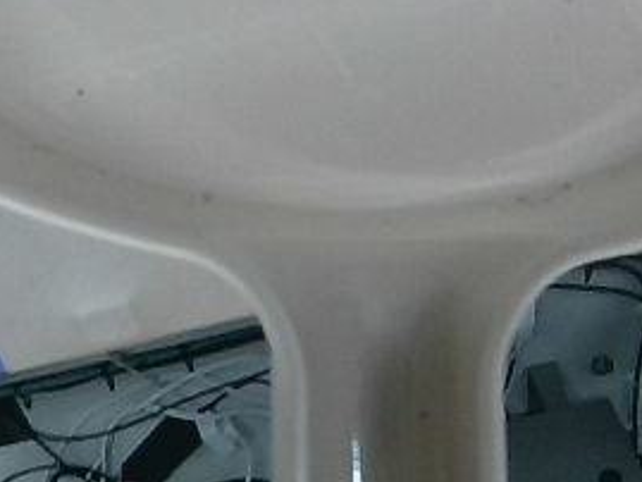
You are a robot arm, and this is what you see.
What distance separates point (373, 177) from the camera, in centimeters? approx. 21.7 centimeters
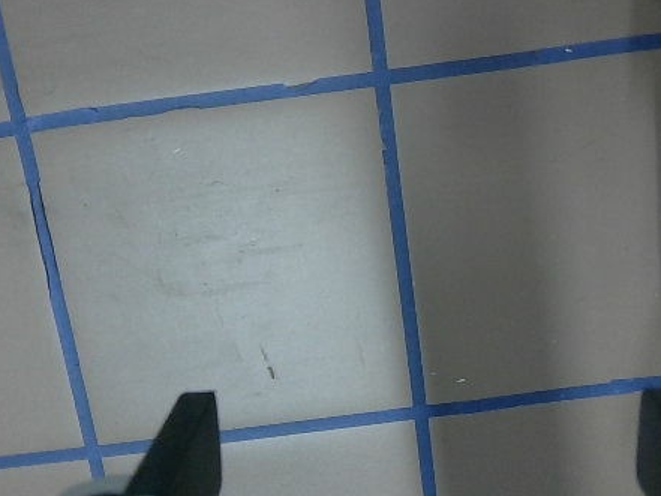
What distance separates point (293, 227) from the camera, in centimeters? approx. 47.8 centimeters
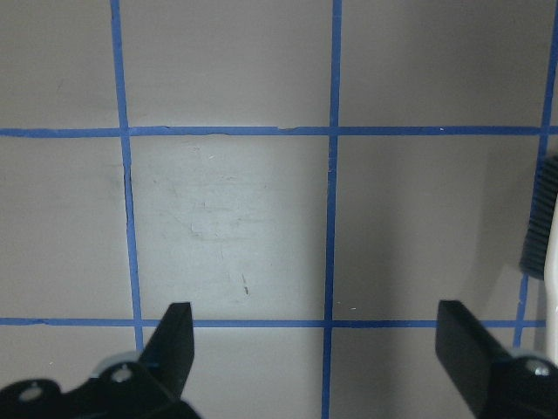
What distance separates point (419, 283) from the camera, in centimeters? approx. 49.9 centimeters
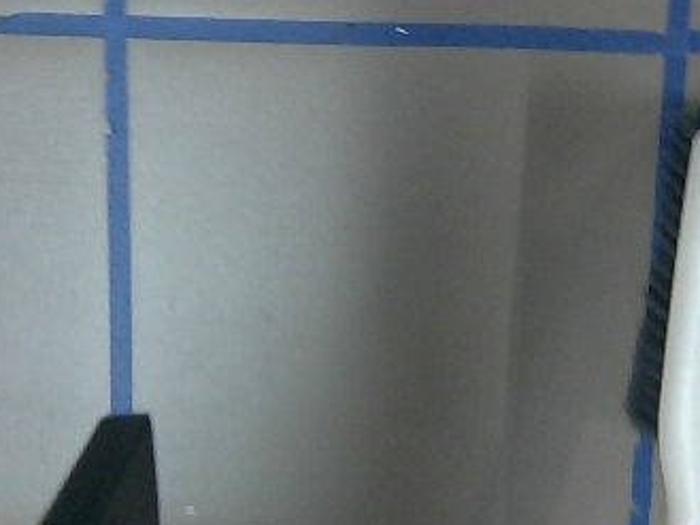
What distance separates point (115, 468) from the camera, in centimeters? approx. 13.1 centimeters
